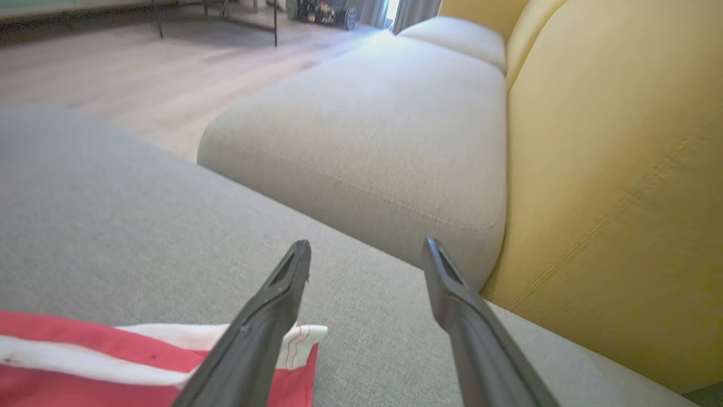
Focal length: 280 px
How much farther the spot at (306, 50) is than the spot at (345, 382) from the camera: 184 cm.
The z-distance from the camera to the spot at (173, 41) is 169 cm.
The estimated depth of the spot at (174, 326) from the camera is 19 cm.
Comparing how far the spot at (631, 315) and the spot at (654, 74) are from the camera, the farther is the spot at (631, 315).
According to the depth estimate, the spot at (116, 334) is 16 cm from the camera.
